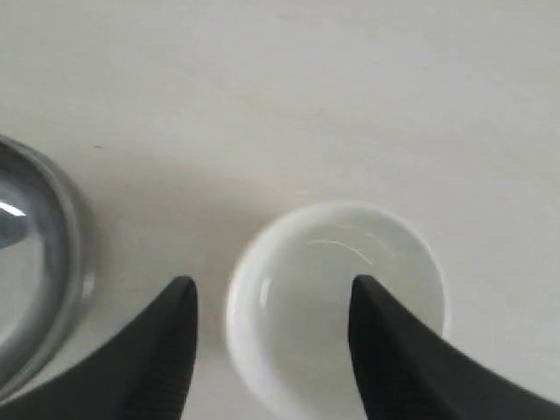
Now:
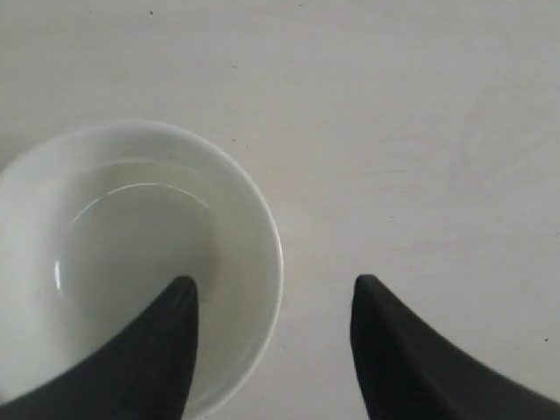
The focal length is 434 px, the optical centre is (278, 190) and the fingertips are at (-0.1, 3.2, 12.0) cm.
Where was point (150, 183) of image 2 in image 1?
[332, 239]
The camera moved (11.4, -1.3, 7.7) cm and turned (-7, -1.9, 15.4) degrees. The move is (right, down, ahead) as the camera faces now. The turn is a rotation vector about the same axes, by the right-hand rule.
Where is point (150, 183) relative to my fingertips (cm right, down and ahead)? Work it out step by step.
Same point in image 1: (332, 239)
Lens distortion: small
With the camera's turn undone = (332, 239) rotated by (7, 1.9, -15.4) degrees = (350, 169)
Parallax in x = 350 - 150 = 200 px
Pixels from centre = 350 - 278 = 72 px
Depth = (focal length × move right - pixels from centre × move ahead) / parallax = (434 × 11.4 - 72 × 7.7) / 200 = (4947.6 - 554.4) / 200 = 4393.2 / 200 = 22.0 cm
Right of the camera = (x - centre x) × depth / focal length = (150 - 278) × 22.0 / 434 = -6.5 cm
Down from the camera = (y - centre y) × depth / focal length = (183 - 190) × 22.0 / 434 = -0.4 cm
Offset = (right, down, depth) - fingertips = (-6.5, -0.4, 22.0) - (-0.1, 3.2, 12.0) = (-6.4, -3.6, 10.0) cm
Between the fingers? no
